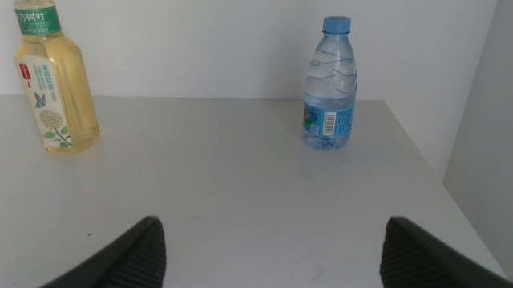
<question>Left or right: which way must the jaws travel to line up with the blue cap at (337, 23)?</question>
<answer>Right.</answer>
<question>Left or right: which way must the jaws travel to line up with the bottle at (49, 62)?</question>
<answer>Left.</answer>
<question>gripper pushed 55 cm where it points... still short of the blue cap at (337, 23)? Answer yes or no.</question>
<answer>No.</answer>
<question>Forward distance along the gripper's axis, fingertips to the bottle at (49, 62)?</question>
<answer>31.7 cm.</answer>
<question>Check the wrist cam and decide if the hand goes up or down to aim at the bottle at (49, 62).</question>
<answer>Up.</answer>
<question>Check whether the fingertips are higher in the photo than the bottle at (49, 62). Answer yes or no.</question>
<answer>No.</answer>
